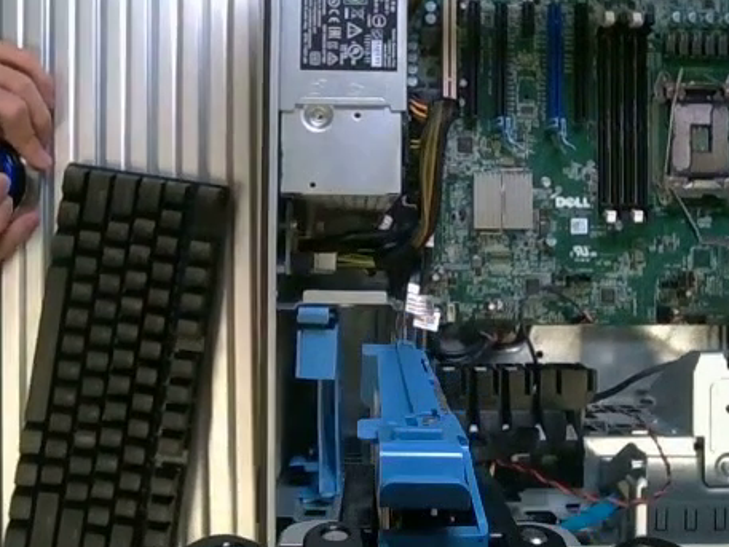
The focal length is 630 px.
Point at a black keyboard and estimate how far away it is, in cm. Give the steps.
Position in the image: (137, 244)
Edges: (31, 388), (193, 415)
Size in the image = sqrt((193 - 31)**2 + (415 - 388)**2) = 164 px
Real size ~ 11.9 cm
Distance = focal length * real size / size in the image = 630 * 11.9 / 164 = 45.7 cm
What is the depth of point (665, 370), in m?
0.435
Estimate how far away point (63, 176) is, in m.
0.486
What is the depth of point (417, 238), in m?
0.406
